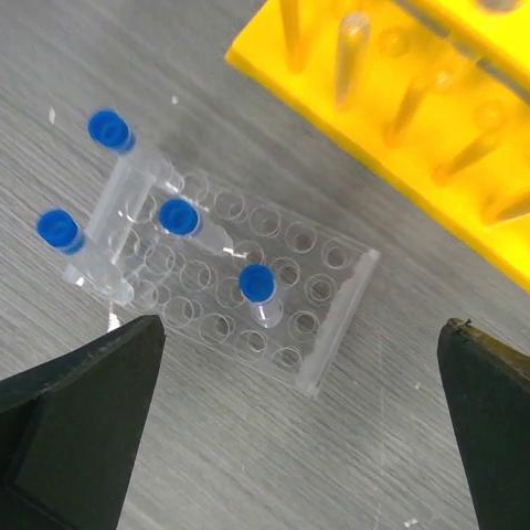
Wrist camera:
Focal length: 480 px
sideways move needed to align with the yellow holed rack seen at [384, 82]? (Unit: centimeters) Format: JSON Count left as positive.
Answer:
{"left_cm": -4.4}
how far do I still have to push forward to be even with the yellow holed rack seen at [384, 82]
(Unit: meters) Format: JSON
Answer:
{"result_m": 0.150}
